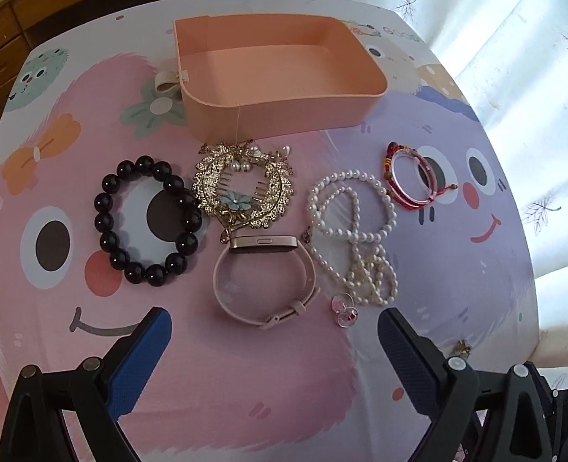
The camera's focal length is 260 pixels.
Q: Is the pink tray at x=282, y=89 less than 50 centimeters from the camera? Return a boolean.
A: true
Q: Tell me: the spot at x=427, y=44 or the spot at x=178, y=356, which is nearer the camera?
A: the spot at x=178, y=356
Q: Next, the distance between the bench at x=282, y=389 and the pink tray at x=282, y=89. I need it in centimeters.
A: 25.3 centimeters
